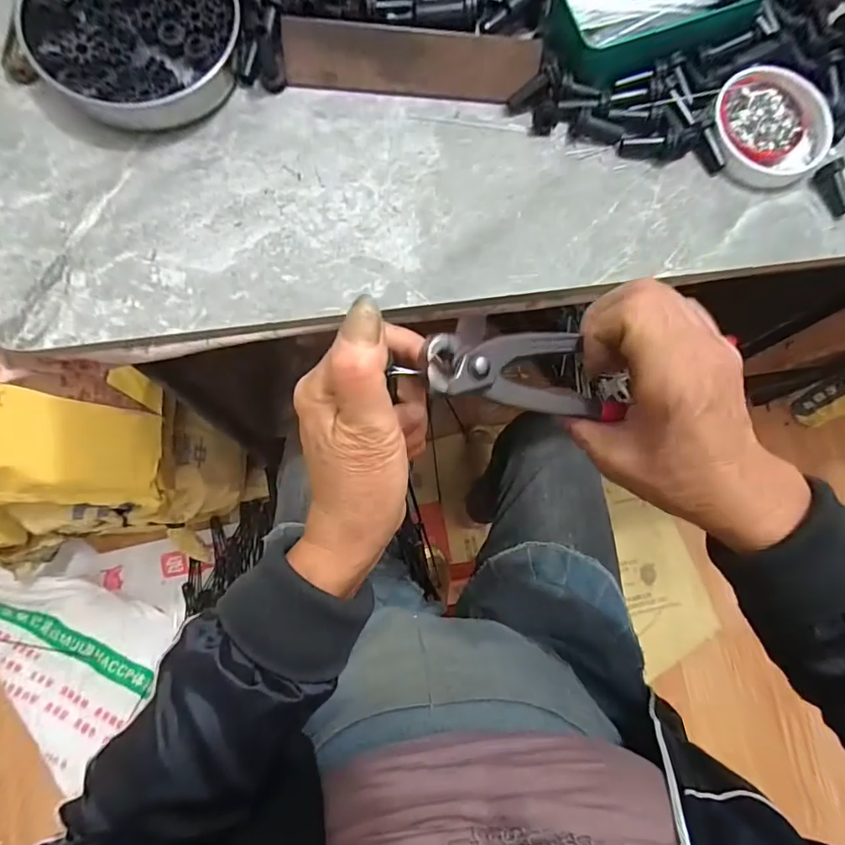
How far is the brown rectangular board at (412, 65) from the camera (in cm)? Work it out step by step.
Edge pixels: (282, 50), (537, 71)
Real size ~ 18.3 cm
Apparent size = sqrt((537 - 282)**2 + (71 - 50)**2) = 256 px
Focal length ~ 480 px
Distance from the camera = focal length * real size / apparent size = 480 * 18.3 / 256 = 34.3 cm
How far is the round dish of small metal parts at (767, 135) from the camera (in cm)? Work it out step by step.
Edge pixels: (773, 66), (773, 190)
Real size ~ 9.4 cm
Apparent size = 190 - 66 = 124 px
Distance from the camera = focal length * real size / apparent size = 480 * 9.4 / 124 = 36.4 cm
